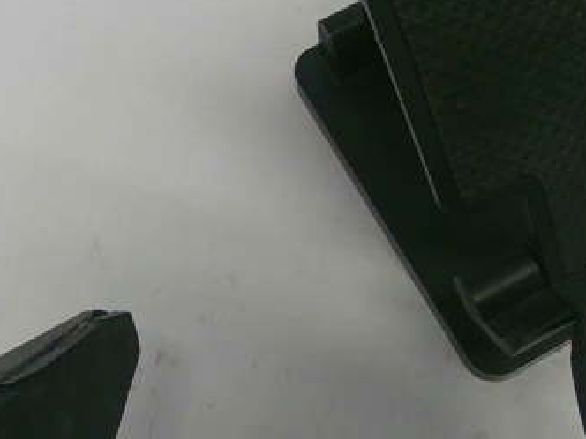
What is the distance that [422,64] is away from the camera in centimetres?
14.1

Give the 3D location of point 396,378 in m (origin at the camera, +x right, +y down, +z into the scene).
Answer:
(0.029, 0.044, 0.212)

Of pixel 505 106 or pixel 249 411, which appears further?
pixel 249 411

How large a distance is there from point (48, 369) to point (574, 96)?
10.9 cm

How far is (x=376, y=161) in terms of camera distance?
228 millimetres

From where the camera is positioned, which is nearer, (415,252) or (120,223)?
(415,252)

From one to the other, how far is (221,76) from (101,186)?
0.053 metres

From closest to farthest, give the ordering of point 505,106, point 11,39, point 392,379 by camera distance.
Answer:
point 505,106, point 392,379, point 11,39

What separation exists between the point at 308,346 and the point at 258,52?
3.98 inches

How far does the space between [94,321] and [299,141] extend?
0.121m

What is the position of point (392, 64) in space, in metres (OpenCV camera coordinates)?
(0.018, -0.028, 0.140)

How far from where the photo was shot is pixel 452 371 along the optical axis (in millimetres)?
210

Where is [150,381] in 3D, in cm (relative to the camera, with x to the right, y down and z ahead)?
(-4.0, 4.7, 22.2)

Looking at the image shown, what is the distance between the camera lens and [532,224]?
15.9 cm

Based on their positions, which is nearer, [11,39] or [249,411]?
[249,411]

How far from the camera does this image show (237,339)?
22.3 cm

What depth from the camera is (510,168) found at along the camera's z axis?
15.3cm

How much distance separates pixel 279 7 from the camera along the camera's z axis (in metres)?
0.264

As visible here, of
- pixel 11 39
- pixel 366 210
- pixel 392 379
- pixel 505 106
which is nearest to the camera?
pixel 505 106

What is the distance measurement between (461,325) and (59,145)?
0.140 metres

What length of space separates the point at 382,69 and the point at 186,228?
78 millimetres

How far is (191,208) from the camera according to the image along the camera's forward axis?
0.787ft

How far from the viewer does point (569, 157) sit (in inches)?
6.09
